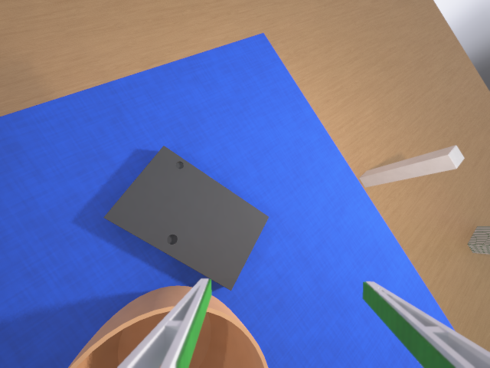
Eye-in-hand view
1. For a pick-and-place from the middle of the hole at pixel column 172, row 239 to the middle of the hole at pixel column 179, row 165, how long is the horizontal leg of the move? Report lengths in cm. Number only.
11.1
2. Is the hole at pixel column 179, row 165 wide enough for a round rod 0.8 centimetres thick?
Yes.
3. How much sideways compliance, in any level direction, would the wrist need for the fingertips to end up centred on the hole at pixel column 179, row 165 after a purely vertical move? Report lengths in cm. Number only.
12.9
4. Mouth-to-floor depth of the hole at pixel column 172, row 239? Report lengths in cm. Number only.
0.6
